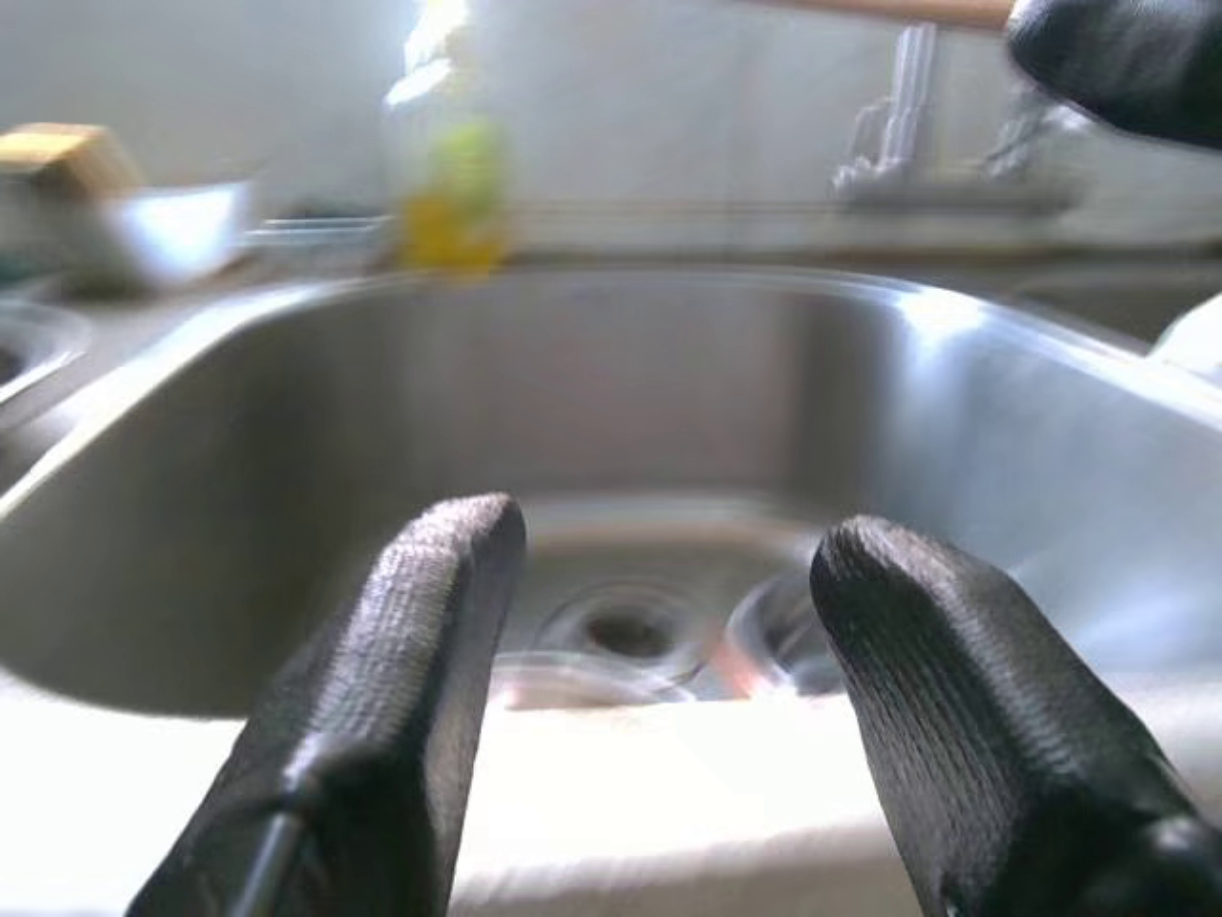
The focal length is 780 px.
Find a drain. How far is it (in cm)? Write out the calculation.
Position in the image: (642, 625)
Endpoints: (561, 606), (704, 642)
Size in the image = √((704 − 561)² + (642 − 606)²) = 147 px
True size ≈ 9.9 cm
Distance = focal length × true size / size in the image = 780 × 9.9 / 147 = 52.5 cm
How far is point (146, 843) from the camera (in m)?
0.116
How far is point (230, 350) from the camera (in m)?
0.395
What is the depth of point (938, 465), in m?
0.495
